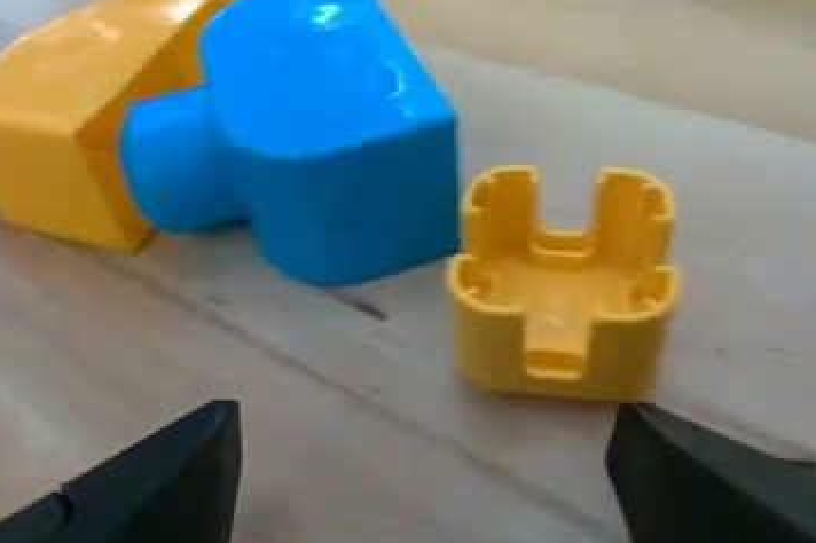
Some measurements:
Prompt: Which is nearer the right edge of the frame, the orange-yellow block at (x=562, y=294) or the blue block at (x=308, y=145)?
Options: the orange-yellow block | the blue block
Response: the orange-yellow block

Prompt: Which side of the orange-yellow block at (x=562, y=294) would you tap to send it toward the middle of the picture, left or right?
Options: right | left
Response: right

